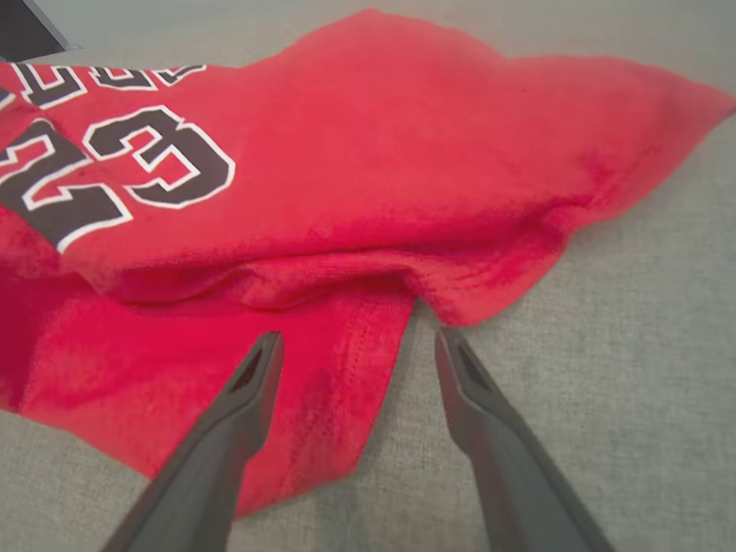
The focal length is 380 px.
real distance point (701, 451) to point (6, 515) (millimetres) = 266
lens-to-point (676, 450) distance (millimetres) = 100
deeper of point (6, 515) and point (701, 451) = point (6, 515)
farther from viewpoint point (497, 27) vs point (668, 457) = point (497, 27)
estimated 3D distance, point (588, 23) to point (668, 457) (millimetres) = 236
